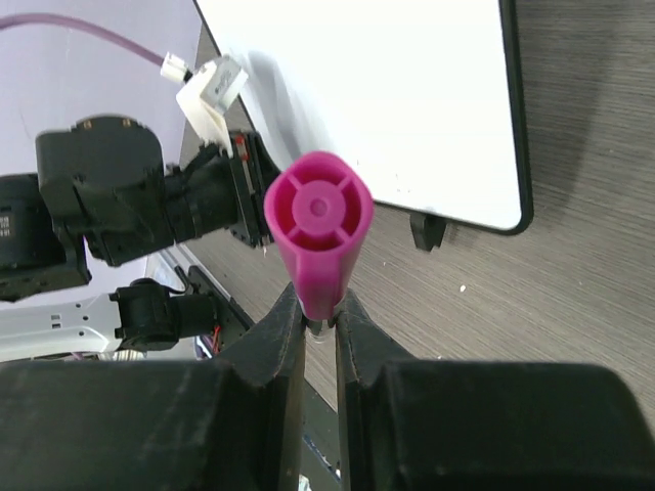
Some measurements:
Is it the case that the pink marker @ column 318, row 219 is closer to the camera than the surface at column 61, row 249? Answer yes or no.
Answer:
yes
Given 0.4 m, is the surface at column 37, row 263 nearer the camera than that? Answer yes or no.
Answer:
yes
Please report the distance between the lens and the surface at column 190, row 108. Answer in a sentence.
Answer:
Relative to the camera, the surface at column 190, row 108 sits at a depth of 0.314 m.
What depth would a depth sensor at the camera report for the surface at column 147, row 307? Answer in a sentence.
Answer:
The camera sees the surface at column 147, row 307 at a depth of 0.514 m.
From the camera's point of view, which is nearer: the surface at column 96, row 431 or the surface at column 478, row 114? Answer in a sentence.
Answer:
Between the surface at column 96, row 431 and the surface at column 478, row 114, the one closer to the camera is the surface at column 96, row 431.
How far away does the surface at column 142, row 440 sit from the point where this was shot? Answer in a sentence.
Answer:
From the viewpoint of this photo, the surface at column 142, row 440 is 0.030 m away.
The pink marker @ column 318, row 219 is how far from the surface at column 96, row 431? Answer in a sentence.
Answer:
Going straight from the surface at column 96, row 431 to the pink marker @ column 318, row 219 covers 0.044 m.
